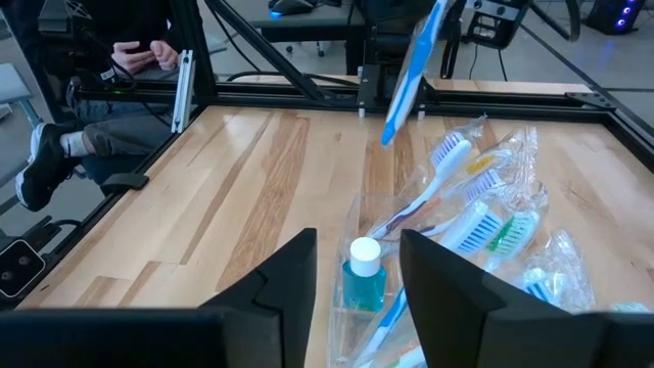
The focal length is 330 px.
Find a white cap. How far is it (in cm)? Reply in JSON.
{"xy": [365, 253], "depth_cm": 24.1}
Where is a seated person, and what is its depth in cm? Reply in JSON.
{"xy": [114, 136], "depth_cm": 104.0}
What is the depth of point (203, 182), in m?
0.459
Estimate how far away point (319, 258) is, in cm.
35.5
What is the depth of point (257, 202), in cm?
42.3
